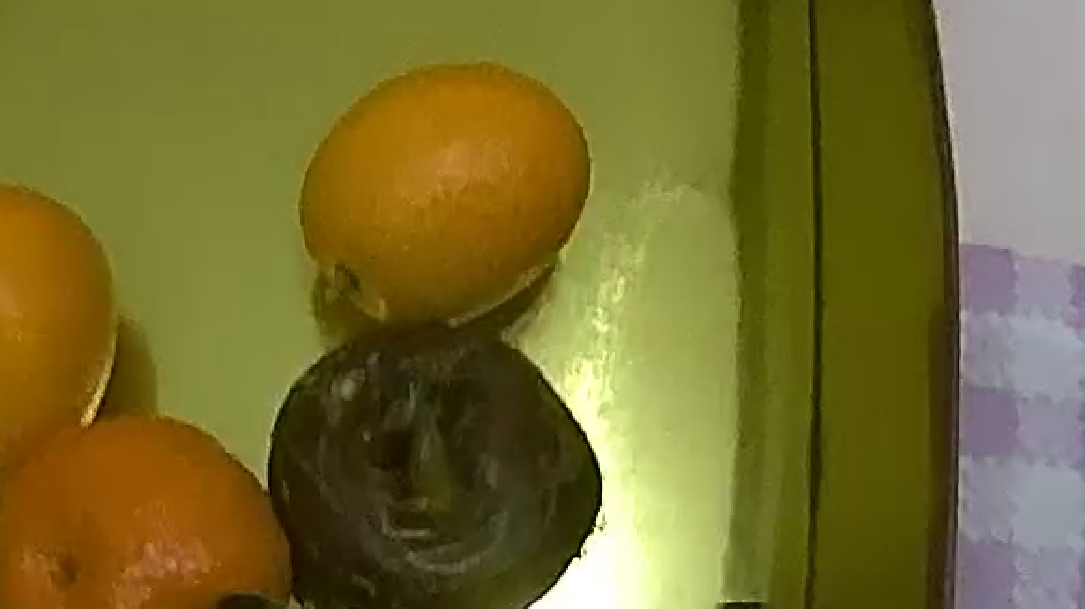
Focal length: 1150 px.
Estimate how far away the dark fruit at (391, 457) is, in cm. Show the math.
Real size ≈ 4.1 cm
Endpoints: (309, 367), (529, 608)
Size in the image = √((529 − 309)² + (608 − 367)²) = 326 px
Depth = focal length × real size ÷ size in the image = 1150 × 4.1 ÷ 326 = 14.5 cm
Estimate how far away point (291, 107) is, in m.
0.18
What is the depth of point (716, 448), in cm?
16.8
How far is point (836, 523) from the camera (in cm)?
15.2
